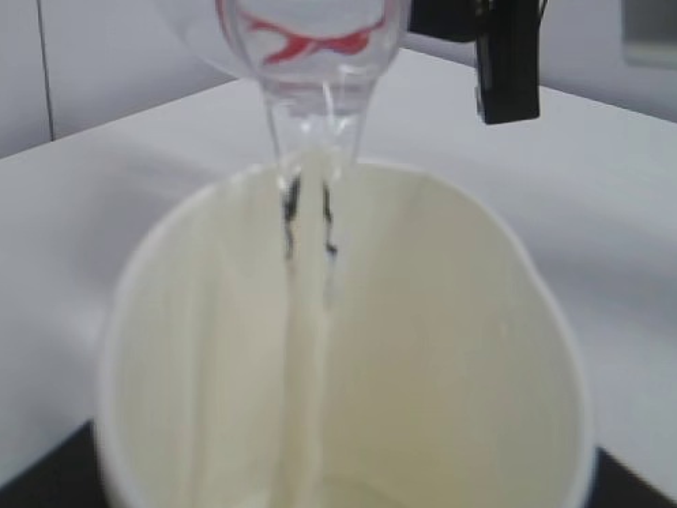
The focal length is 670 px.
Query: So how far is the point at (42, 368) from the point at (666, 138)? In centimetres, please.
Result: 49.8 cm
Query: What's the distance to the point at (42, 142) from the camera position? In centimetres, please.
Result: 41.5 cm
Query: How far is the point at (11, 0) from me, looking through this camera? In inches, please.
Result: 14.2 in
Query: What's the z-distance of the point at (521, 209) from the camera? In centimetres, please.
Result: 40.6 cm
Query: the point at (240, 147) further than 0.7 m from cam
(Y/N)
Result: N
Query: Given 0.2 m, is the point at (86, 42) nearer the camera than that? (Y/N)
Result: N
